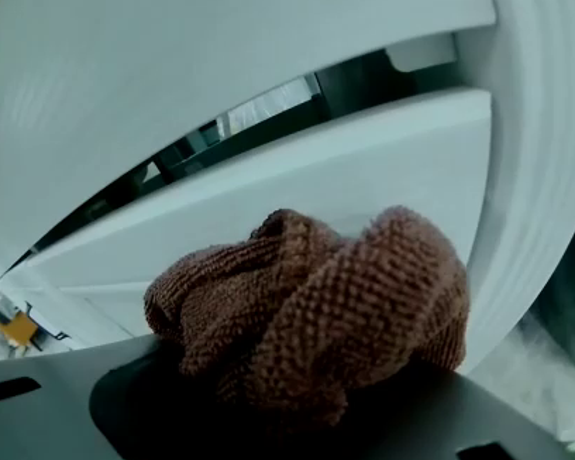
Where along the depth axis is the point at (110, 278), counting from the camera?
3.7 inches.
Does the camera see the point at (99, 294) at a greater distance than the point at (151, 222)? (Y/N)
Y.
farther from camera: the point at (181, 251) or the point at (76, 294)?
The point at (76, 294).
